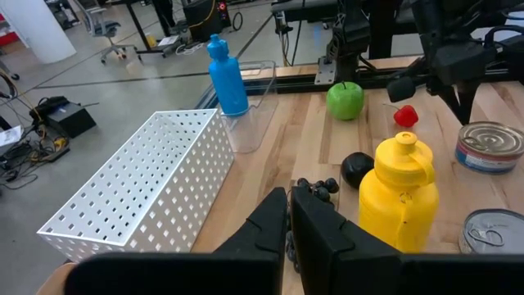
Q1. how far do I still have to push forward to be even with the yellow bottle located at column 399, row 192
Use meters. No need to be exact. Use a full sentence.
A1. The forward offset of the yellow bottle located at column 399, row 192 from the gripper's fingertips along the gripper's axis is 0.12 meters.

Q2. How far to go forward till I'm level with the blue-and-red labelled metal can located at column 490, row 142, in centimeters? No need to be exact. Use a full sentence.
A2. Looking down the gripper's axis, the fingertips are behind the blue-and-red labelled metal can located at column 490, row 142 by 29 centimeters.

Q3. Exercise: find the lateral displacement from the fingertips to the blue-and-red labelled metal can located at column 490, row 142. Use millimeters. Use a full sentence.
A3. Compared with the fingertips, the blue-and-red labelled metal can located at column 490, row 142 sits off to the side by 335 millimeters to the right.

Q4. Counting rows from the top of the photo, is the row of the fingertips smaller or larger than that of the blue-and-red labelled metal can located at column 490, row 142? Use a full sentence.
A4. The row number is larger for the fingertips.

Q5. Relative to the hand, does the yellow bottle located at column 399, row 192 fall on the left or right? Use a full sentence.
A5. In the photo, the yellow bottle located at column 399, row 192 is found to the right of the gripper.

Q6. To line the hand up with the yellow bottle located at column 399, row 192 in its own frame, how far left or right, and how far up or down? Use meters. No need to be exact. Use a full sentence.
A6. It's 0.11 meters to the right and 0.06 meters down in the gripper's frame.

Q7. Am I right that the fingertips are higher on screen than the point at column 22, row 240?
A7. Yes.

